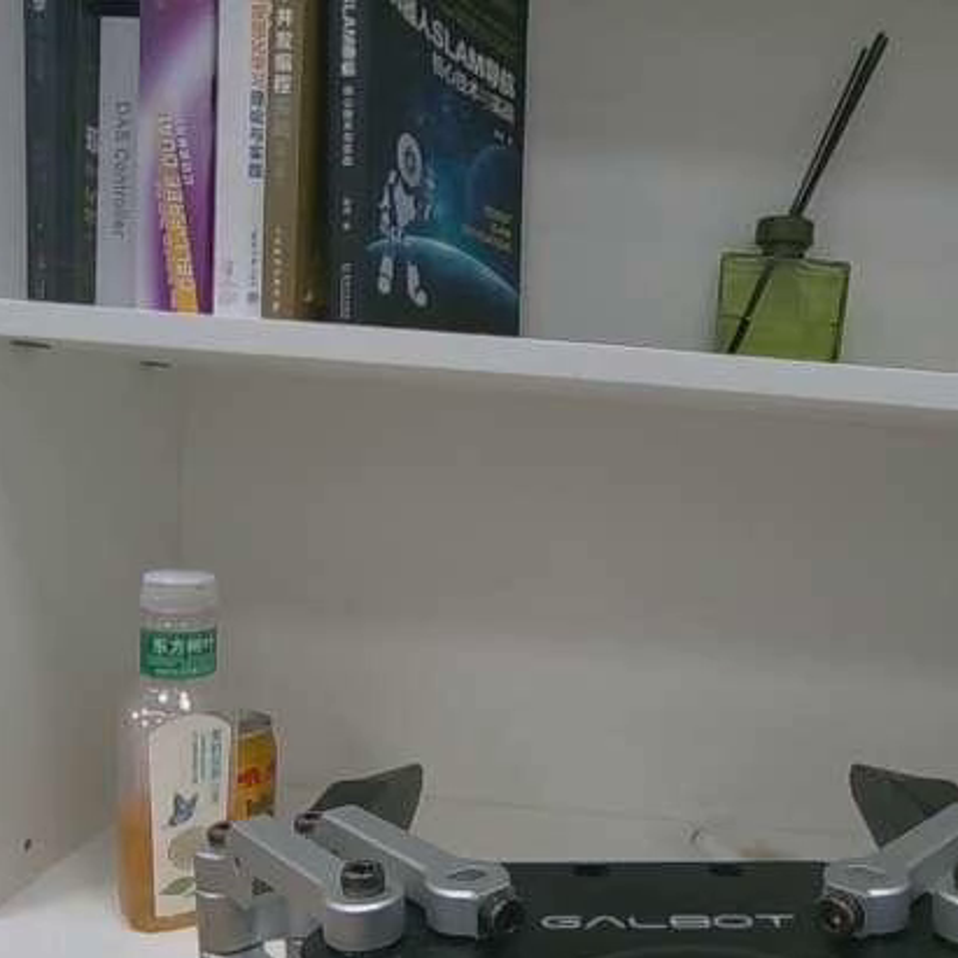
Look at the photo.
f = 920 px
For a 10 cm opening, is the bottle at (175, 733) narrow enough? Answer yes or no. yes
